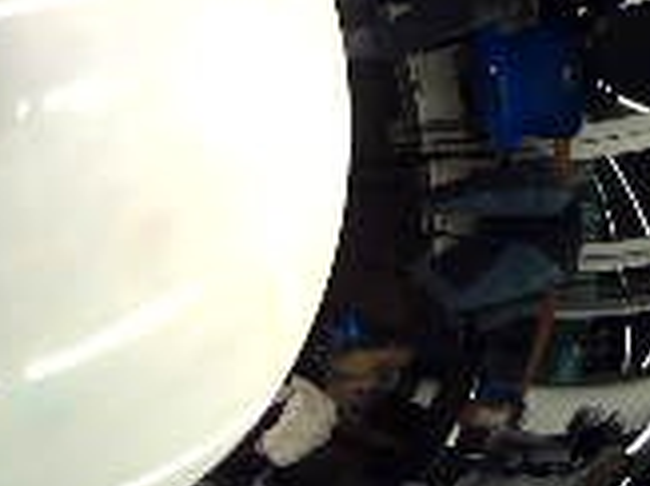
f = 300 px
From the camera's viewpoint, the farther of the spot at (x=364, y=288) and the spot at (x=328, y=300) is the spot at (x=364, y=288).
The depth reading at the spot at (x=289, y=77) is 0.26 m.
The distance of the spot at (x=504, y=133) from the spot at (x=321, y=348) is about 1.09 m.
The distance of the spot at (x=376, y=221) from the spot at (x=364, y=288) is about 0.42 m.
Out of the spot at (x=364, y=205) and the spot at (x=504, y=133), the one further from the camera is the spot at (x=364, y=205).
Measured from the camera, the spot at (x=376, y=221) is 1.94 m away.
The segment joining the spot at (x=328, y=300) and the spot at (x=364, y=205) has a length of 0.57 m.
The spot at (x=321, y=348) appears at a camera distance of 1.23 m.
